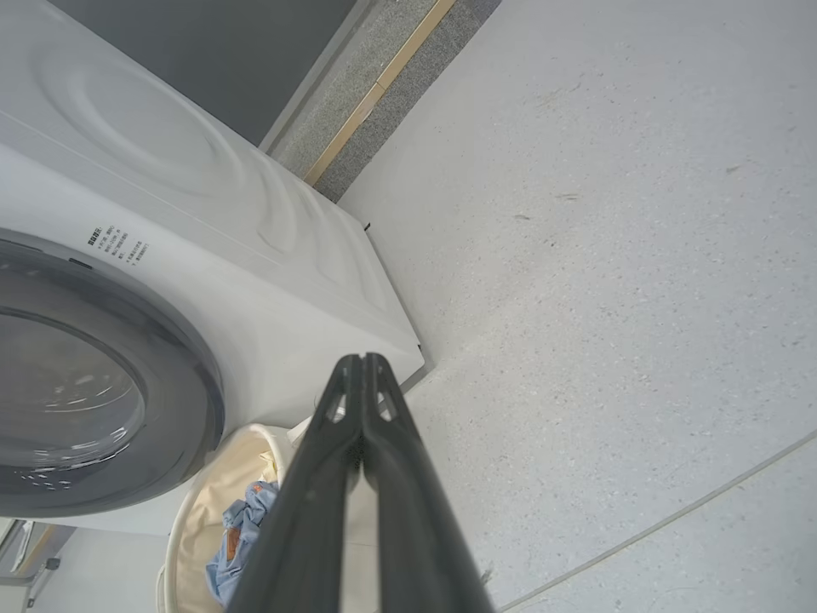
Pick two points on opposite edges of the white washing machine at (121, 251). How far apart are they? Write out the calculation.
Actual size ≈ 77.3 cm
Edges: (121, 54), (121, 529)
Size in the image = 529 − 54 = 475 px
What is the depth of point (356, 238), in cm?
81.1
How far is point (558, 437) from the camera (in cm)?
47.7
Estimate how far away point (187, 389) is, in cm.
50.3
